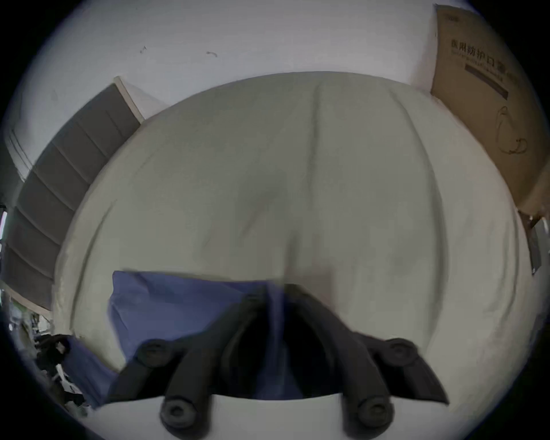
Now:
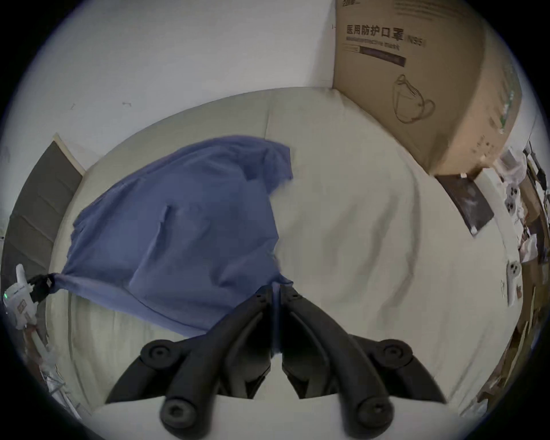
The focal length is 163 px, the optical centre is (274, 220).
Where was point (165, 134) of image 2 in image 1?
[260, 86]
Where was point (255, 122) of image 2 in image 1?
[385, 100]
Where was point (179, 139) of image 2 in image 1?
[287, 91]
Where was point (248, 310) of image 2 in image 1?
on the gripper
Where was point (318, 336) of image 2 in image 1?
on the gripper
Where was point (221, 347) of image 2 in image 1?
on the gripper
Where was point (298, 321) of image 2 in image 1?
on the gripper
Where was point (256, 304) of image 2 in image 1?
on the gripper
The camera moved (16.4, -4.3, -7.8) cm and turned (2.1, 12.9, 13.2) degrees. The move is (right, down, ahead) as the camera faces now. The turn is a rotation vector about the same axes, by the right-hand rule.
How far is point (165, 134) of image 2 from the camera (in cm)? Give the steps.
Match in image 1: (260, 86)
Lens distortion: too large to triangulate
Estimated depth ~ 41.2 cm
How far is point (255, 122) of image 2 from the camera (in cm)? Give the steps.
Match in image 1: (385, 100)
Lens distortion: too large to triangulate
Estimated depth ~ 36.0 cm
